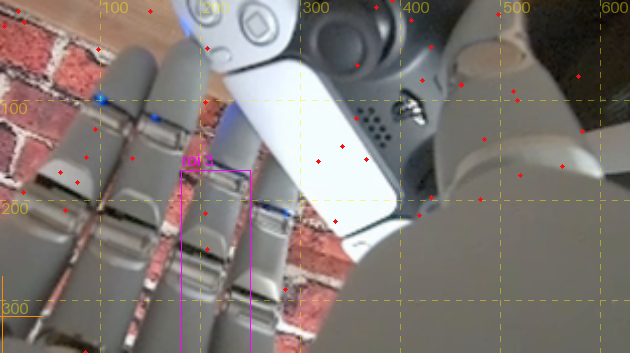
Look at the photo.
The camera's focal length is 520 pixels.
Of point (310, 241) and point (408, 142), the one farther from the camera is point (310, 241).
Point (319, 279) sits 688 millimeters from the camera.
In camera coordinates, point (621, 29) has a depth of 322 millimeters.
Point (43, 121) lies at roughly 679 millimeters from the camera.
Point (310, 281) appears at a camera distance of 683 millimeters.
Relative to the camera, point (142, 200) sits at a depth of 111 millimeters.
